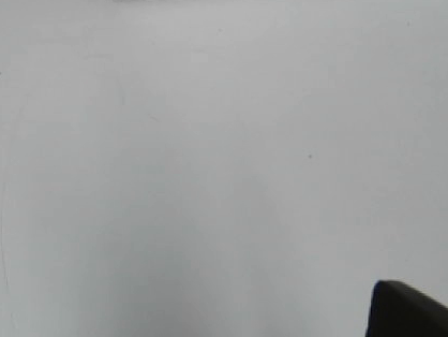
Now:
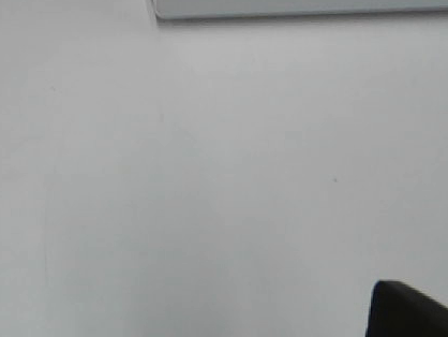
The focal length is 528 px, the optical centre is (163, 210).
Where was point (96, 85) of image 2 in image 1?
[50, 65]
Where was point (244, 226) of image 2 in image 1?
[215, 213]
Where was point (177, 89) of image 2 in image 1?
[137, 66]
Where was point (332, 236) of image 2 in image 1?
[305, 217]
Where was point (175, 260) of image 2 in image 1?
[144, 253]
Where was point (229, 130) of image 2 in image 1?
[195, 108]
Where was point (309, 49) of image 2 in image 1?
[275, 14]
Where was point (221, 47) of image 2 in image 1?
[182, 16]
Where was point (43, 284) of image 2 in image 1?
[7, 289]
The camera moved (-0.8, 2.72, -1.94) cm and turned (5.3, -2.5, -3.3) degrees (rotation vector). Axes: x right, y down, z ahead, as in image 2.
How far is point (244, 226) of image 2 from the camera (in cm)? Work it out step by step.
Match in image 1: (215, 213)
Lens distortion: small
With the camera's turn undone = (215, 213) rotated by (-5.3, 2.5, 3.3) degrees = (237, 266)
Shift in y = 266 - 226 = 40 px
Pixels from centre = 266 - 210 = 56 px
Depth = (focal length * move down - pixels from centre * move ahead) / shift = (528 * 2.72 - 56 * (-1.94)) / 40 = (1436.16 - (-108.64)) / 40 = 1544.8 / 40 = 38.6 cm
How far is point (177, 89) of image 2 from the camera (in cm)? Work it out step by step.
Match in image 1: (137, 66)
Lens distortion: small
With the camera's turn undone = (137, 66) rotated by (-5.3, 2.5, 3.3) degrees = (167, 117)
Shift in y = 117 - 89 = 28 px
Pixels from centre = 117 - 210 = -93 px
Depth = (focal length * move down - pixels from centre * move ahead) / shift = (528 * 2.72 - (-93) * (-1.94)) / 28 = (1436.16 - 180.42) / 28 = 1255.74 / 28 = 44.8 cm
